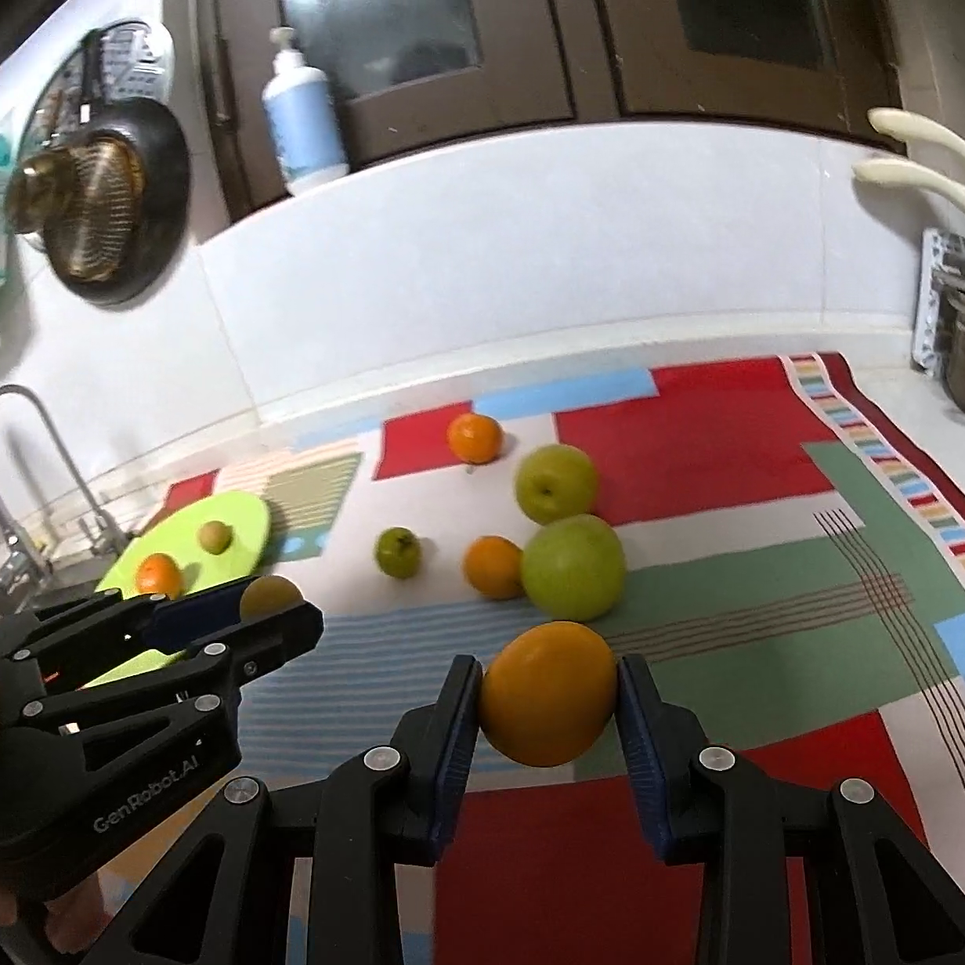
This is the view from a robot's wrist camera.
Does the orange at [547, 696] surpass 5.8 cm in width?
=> nope
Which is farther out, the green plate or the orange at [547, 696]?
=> green plate
